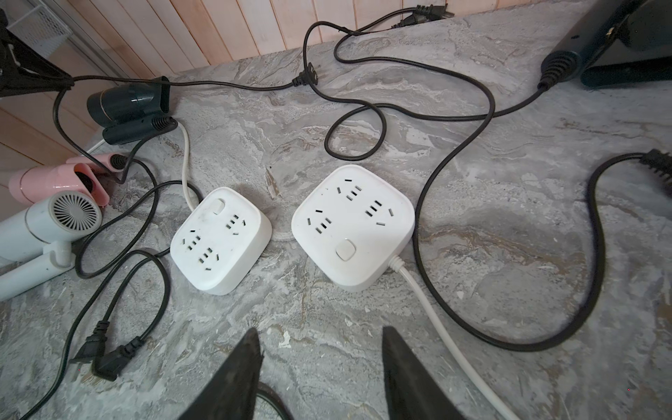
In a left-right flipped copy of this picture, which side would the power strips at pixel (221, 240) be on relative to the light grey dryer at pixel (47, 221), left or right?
left

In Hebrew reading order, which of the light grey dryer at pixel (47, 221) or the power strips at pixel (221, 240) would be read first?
the power strips

